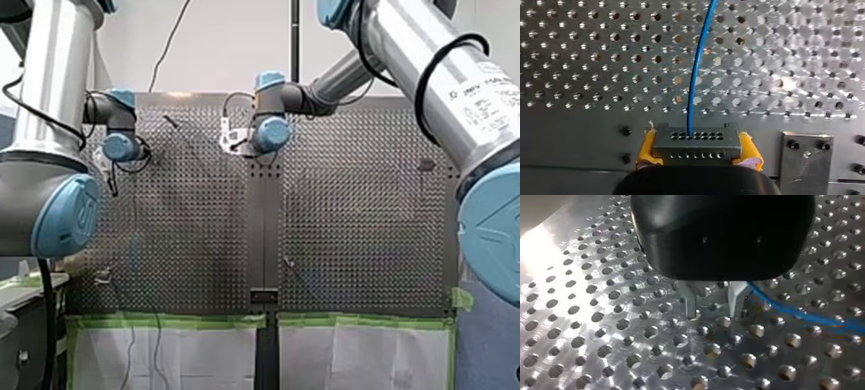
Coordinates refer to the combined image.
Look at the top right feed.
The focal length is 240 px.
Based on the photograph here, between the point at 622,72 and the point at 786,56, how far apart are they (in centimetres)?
16.1

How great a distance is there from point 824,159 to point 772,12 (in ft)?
0.50

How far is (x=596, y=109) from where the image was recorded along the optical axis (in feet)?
0.82

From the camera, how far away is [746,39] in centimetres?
23.5

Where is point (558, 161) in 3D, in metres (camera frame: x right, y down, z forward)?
(-0.144, 0.061, 0.263)

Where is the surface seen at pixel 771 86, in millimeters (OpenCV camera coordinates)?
(76, -18, 242)

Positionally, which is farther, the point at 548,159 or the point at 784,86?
the point at 548,159

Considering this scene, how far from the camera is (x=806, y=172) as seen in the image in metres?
0.25

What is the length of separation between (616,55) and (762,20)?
144mm

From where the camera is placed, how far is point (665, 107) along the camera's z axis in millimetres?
250

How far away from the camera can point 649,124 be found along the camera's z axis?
25.3cm

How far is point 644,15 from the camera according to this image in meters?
0.23

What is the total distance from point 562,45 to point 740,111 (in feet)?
0.61

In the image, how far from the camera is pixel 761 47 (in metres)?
0.24

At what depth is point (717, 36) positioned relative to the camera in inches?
9.28

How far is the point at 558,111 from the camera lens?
253 mm

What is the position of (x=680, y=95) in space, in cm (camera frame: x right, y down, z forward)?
(-1.3, -0.9, 24.6)

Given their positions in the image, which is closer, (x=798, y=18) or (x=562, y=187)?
(x=798, y=18)

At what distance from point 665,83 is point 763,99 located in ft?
0.33

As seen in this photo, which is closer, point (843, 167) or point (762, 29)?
point (762, 29)

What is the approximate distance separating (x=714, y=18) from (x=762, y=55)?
0.190 ft
